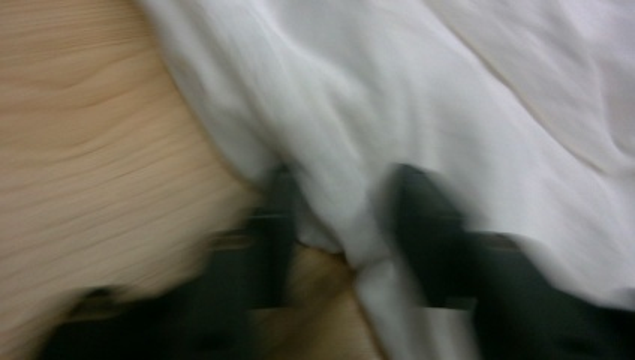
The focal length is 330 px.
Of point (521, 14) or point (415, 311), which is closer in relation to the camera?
point (415, 311)

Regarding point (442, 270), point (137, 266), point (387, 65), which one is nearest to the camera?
point (442, 270)

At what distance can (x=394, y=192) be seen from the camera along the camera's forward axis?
91 millimetres

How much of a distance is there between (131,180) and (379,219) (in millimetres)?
80

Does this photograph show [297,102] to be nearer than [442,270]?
No

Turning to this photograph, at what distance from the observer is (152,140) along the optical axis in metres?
0.113

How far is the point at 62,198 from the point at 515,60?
0.631 feet

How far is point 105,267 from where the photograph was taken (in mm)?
94

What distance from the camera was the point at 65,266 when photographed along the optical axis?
0.092 m

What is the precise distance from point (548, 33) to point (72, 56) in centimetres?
21.9

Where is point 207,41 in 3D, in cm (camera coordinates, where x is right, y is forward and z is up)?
(-3.4, 10.1, 4.3)

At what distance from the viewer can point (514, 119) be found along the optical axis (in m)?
0.138

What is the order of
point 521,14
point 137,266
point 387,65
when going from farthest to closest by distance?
point 521,14 > point 387,65 > point 137,266

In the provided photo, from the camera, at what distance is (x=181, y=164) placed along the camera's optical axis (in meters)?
0.111

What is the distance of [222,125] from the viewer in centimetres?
9.8

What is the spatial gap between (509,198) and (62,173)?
0.152 m

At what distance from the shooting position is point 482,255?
0.064m

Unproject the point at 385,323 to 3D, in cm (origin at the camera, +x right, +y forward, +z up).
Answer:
(1.8, 8.7, -3.8)

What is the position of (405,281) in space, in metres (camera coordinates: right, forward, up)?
(0.024, 0.089, -0.028)

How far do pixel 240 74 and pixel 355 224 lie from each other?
2.22 inches

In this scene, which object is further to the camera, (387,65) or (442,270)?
(387,65)

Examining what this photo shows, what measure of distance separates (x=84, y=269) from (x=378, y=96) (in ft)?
0.346

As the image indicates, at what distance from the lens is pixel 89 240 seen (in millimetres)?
96
